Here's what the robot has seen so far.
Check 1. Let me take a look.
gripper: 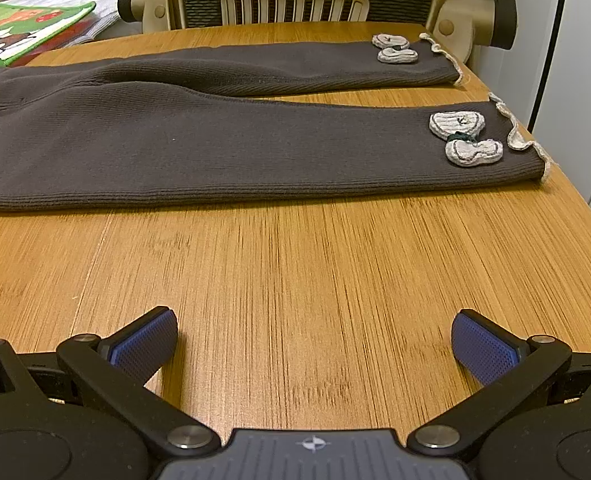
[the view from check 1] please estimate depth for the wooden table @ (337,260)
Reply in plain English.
The depth at the wooden table @ (337,260) is 17.7 centimetres.
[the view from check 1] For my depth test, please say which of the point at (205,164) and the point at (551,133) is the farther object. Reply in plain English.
Of the point at (205,164) and the point at (551,133), the more distant from the viewpoint is the point at (551,133).
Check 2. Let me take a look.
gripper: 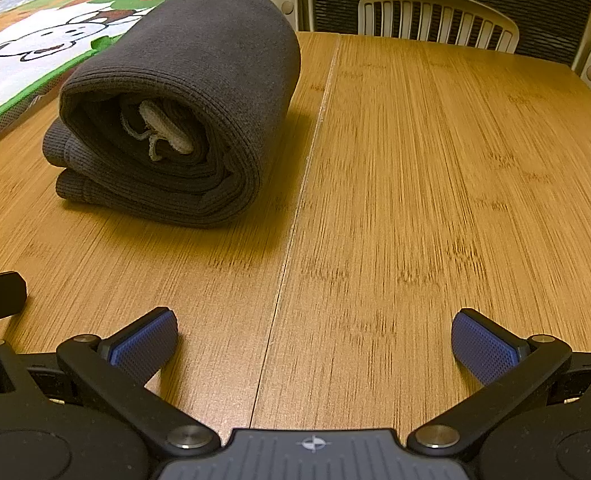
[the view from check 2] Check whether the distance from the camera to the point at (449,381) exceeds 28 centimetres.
No
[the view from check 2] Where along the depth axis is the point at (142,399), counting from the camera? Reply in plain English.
In camera coordinates, the point at (142,399) has a depth of 6.7 centimetres.
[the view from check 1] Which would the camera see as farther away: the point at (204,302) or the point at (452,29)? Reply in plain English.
As for the point at (204,302) and the point at (452,29), the farther away is the point at (452,29).
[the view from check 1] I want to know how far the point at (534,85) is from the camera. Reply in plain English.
The range from the camera to the point at (534,85) is 94.8 centimetres.
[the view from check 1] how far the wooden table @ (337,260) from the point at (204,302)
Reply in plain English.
The wooden table @ (337,260) and the point at (204,302) sit about 5.8 centimetres from each other.
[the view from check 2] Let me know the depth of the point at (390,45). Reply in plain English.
The point at (390,45) appears at a camera distance of 37.4 centimetres.
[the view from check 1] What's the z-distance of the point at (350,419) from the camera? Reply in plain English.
The distance between the camera and the point at (350,419) comes out to 12.8 centimetres.
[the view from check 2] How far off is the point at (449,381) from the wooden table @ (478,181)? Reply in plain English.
Measured in 3D, the distance from the wooden table @ (478,181) to the point at (449,381) is 12.4 centimetres.
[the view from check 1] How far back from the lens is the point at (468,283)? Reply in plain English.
The point at (468,283) sits 16.5 centimetres from the camera.
